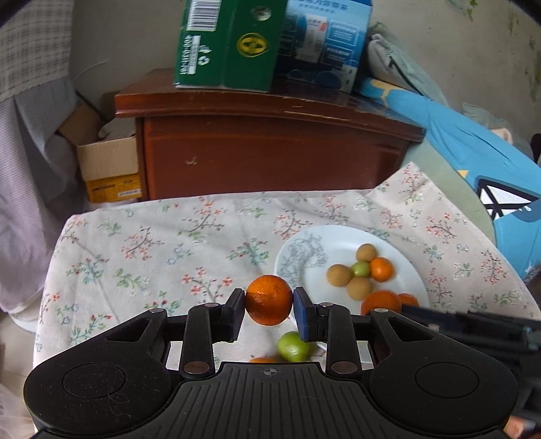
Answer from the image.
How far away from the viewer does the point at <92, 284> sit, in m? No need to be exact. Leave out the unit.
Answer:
0.23
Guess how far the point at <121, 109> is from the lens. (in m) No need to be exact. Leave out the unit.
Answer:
0.23
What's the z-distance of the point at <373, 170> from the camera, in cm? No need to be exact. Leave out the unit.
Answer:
43
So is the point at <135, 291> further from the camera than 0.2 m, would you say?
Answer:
yep
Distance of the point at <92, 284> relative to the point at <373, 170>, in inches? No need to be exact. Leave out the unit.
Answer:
18
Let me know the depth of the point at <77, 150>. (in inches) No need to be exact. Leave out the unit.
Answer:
13
